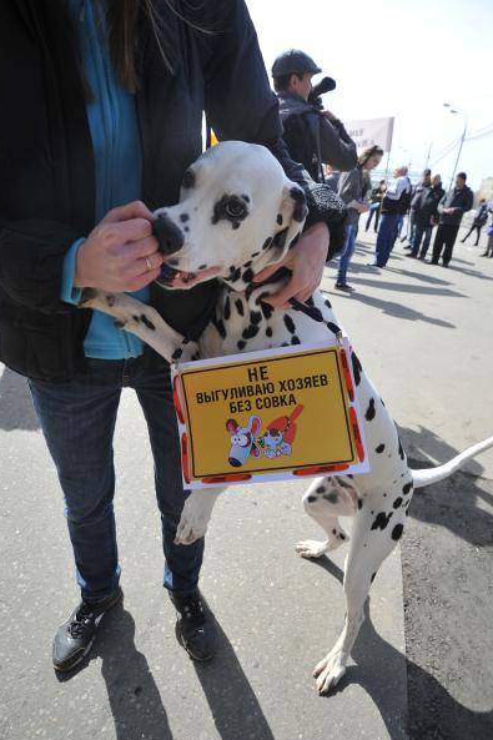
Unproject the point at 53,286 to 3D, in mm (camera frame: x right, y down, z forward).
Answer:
(-468, -202, 1134)

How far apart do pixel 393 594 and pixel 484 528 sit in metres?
0.88

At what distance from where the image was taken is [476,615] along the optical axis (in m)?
2.33

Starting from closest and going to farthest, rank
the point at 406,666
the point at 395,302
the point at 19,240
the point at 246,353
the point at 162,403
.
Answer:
the point at 19,240, the point at 246,353, the point at 162,403, the point at 406,666, the point at 395,302

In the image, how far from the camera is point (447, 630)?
225 centimetres

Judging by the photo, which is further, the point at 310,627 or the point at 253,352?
the point at 310,627

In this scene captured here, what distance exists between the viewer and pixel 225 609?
2245 millimetres

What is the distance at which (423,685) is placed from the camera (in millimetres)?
2001

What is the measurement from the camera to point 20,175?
1169 millimetres

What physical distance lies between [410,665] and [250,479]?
1.37 m

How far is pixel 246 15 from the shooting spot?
148 cm

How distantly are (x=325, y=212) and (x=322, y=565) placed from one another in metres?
1.86

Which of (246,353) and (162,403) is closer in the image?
(246,353)

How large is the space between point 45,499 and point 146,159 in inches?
86.5

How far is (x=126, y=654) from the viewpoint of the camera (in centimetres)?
201

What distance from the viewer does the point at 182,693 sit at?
1889 millimetres

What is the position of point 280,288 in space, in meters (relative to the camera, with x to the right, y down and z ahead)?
(0.11, -0.27, 1.55)

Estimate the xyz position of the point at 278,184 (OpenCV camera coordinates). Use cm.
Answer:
(10, -57, 144)

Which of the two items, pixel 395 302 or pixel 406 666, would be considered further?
pixel 395 302

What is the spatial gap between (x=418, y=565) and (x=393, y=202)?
8353mm

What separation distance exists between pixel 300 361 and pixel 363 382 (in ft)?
1.75

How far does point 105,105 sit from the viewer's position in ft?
4.03

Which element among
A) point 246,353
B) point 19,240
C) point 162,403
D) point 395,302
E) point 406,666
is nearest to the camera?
point 19,240
